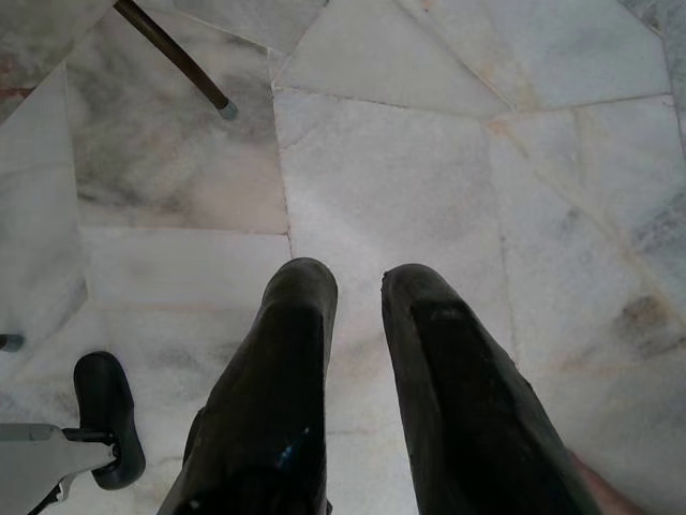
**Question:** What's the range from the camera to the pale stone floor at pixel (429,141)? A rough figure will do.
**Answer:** 0.67m

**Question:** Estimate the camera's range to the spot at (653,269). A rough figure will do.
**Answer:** 0.67m

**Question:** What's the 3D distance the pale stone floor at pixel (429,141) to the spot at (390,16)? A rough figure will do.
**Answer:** 0.20m

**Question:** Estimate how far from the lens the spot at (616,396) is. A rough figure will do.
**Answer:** 0.66m

